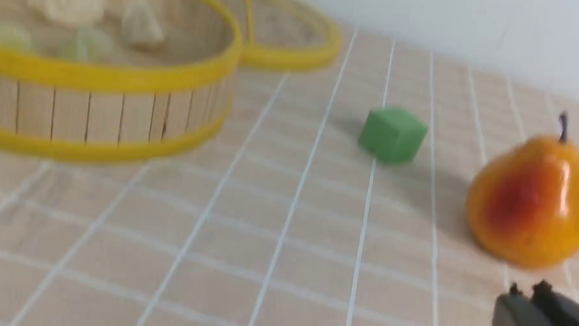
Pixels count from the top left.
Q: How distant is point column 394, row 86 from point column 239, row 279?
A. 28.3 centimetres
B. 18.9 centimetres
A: A
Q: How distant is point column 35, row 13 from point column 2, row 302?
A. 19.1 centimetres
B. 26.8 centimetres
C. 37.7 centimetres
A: B
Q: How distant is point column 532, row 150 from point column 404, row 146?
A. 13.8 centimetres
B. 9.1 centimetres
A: B
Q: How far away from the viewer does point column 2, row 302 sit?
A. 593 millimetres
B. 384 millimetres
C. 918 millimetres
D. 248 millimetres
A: D
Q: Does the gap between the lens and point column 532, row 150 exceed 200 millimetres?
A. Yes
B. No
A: A
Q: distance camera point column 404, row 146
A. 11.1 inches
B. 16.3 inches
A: B
